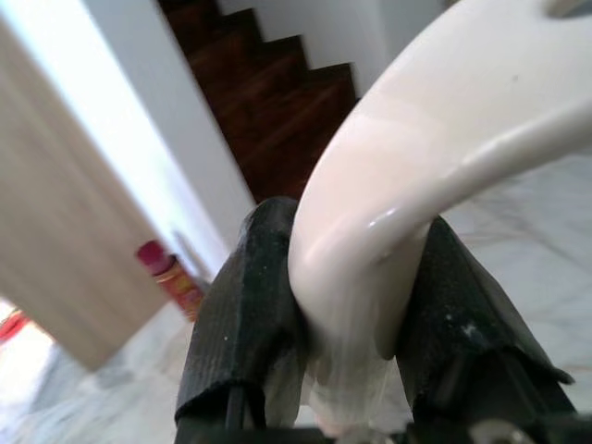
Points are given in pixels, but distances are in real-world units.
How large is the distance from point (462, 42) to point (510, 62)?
10mm

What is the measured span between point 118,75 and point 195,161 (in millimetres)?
243

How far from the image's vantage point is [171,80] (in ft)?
2.796

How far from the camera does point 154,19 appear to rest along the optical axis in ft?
2.693

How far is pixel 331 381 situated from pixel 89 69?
3.169 feet

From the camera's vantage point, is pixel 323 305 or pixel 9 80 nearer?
pixel 323 305

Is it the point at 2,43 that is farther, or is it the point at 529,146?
the point at 2,43

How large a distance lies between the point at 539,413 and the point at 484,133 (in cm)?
5.9

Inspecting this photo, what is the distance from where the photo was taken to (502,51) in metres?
0.066

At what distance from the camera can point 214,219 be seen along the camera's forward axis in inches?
38.39

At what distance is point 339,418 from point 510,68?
0.257ft

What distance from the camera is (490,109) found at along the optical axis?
6.6 centimetres

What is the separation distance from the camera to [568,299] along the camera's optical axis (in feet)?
2.828

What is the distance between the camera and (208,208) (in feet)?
3.143

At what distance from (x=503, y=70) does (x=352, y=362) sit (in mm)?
60

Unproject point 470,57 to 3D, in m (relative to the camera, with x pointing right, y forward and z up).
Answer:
(0.032, 0.069, 0.030)

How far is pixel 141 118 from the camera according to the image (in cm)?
83.4

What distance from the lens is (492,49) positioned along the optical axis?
0.067 meters

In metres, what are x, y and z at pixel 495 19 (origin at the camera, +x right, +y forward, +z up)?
(0.035, 0.066, 0.035)

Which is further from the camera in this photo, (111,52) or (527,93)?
(111,52)

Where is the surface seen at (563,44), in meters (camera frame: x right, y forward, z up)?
(0.043, 0.060, 0.028)
